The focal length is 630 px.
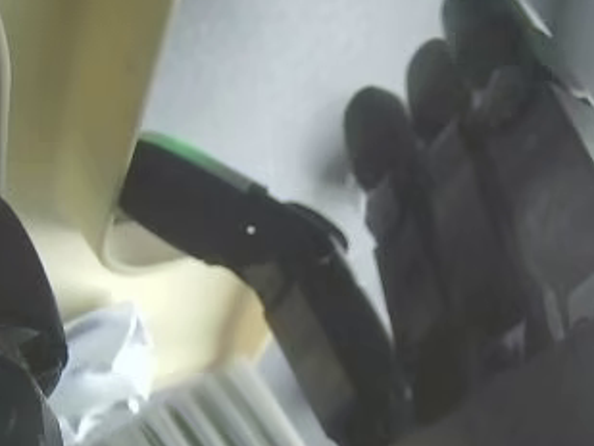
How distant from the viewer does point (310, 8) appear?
0.20 m

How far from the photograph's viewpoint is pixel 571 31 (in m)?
0.29

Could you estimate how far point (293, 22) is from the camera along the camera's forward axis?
197 millimetres

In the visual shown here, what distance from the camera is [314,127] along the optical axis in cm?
23.0

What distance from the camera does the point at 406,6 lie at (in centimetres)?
22.5

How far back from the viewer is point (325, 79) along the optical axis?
0.22m
